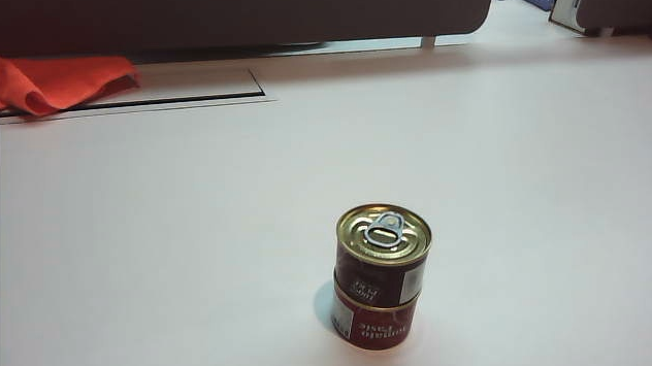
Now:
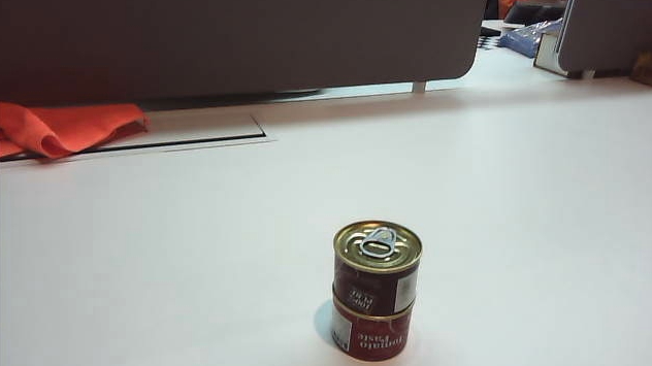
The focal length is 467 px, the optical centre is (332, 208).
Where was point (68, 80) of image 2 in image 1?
[53, 29]
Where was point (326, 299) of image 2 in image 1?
[326, 281]
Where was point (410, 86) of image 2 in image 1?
[418, 40]
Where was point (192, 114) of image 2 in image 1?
[186, 68]
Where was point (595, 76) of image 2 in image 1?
[613, 34]
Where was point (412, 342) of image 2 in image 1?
[415, 330]
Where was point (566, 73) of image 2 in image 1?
[583, 30]
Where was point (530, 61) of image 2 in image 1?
[546, 15]
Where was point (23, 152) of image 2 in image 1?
[6, 108]
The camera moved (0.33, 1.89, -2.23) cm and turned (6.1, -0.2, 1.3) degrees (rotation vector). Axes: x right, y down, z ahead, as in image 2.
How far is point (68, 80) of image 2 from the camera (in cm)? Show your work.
Same point in image 1: (53, 29)
Lens distortion: small
Corrected for the turn = (53, 29) rotated by (-6.1, 0.2, -1.3) degrees = (61, 90)
Disparity in y = 90 - 80 = 10 px
Pixels from centre = 90 - 208 = -118 px
Depth = (focal length * move down - pixels from centre * move ahead) / disparity = (467 * 1.89 - (-118) * (-2.23)) / 10 = (882.63 - 263.14) / 10 = 619.49 / 10 = 61.9 cm
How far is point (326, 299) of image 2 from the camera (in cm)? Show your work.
Same point in image 1: (326, 281)
Lens distortion: small
Corrected for the turn = (326, 281) rotated by (-6.1, 0.2, -1.3) degrees = (330, 333)
Disparity in y = 333 - 299 = 34 px
Pixels from centre = 333 - 208 = 125 px
Depth = (focal length * move down - pixels from centre * move ahead) / disparity = (467 * 1.89 - 125 * (-2.23)) / 34 = (882.63 - (-278.75)) / 34 = 1161.38 / 34 = 34.2 cm
